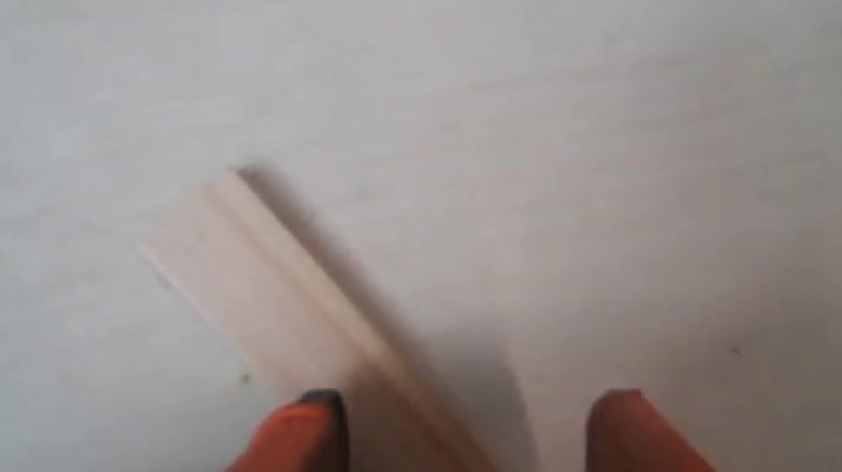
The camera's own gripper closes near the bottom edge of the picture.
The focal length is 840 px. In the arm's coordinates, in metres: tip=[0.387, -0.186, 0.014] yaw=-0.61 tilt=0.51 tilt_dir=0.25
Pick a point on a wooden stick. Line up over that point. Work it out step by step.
Wooden stick: pixel (222, 251)
Spot straight below the gripper: (443, 428)
Offset right in the picture: about -0.033 m
Offset up in the picture: about 0.028 m
Picture right, in the arm's axes = (cos(yaw), sin(yaw)) = (cos(-0.61), sin(-0.61)) = (0.820, -0.573)
Picture up, in the arm's axes = (-sin(yaw), cos(yaw)) = (0.573, 0.820)
Move = offset right * picture right + offset up * picture up = -0.033 * (0.820, -0.573) + 0.028 * (0.573, 0.820) = (-0.011, 0.042) m
Goal = tip + move = (0.387, -0.186) + (-0.011, 0.042) = (0.376, -0.144) m
Length of the move = sqrt((-0.011)^2 + 0.042^2) = 0.043 m
Already lined up (within 0.02 m)? 0.043 >= 0.02, so no
